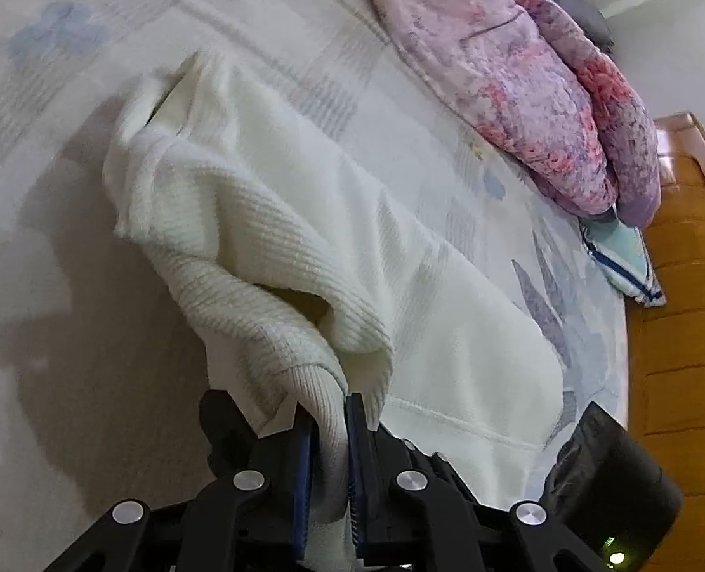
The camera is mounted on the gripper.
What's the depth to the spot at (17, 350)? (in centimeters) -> 15.3 centimeters
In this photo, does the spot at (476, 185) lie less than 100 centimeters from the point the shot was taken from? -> yep
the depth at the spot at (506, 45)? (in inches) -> 22.1 inches
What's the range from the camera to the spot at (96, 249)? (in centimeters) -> 19.8 centimeters
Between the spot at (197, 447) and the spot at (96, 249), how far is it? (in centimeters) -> 13.7 centimeters
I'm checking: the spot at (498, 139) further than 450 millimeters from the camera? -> yep
